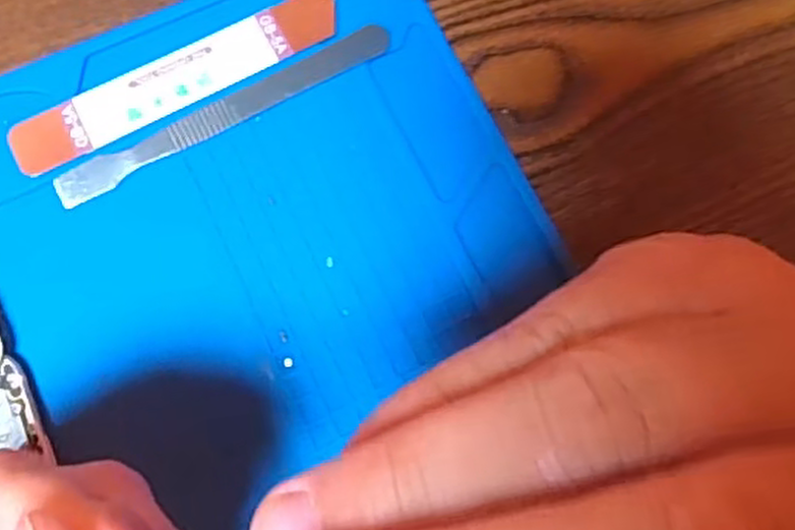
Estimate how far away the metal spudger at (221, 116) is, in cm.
26.5
